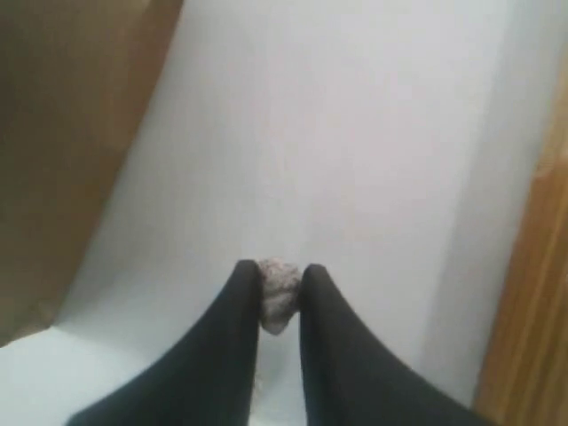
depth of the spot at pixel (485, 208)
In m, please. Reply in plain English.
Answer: The distance between the lens and the spot at pixel (485, 208) is 0.149 m.
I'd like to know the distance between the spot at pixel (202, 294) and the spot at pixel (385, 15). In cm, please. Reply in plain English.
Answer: From the spot at pixel (202, 294) to the spot at pixel (385, 15) it is 12.1 cm.
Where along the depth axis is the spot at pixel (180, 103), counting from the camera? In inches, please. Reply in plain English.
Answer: Measured from the camera, the spot at pixel (180, 103) is 6.5 in away.
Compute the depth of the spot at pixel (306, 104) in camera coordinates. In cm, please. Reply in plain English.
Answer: The z-distance from the camera to the spot at pixel (306, 104) is 16.0 cm.
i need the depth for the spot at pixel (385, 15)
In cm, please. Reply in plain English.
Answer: Relative to the camera, the spot at pixel (385, 15) sits at a depth of 16.1 cm.
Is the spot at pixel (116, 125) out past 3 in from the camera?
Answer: Yes.
